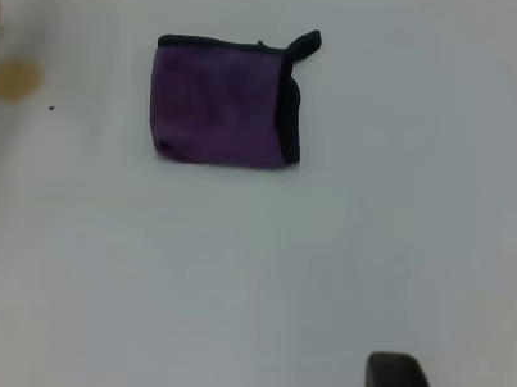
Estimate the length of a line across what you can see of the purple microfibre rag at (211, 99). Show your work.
Physical size ~ 10.9 cm
Opposite edges: (152, 99), (299, 99)
Size in the image = 299 - 152 = 147 px
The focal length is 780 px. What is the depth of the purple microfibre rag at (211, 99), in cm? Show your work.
Distance from the camera = focal length * physical size / size in the image = 780 * 10.9 / 147 = 57.8 cm
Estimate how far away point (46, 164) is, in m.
0.565
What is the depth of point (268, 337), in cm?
50.2
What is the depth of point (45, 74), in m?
0.607
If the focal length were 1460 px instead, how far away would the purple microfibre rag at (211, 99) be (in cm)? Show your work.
Distance from the camera = focal length * physical size / size in the image = 1460 * 10.9 / 147 = 108.3 cm
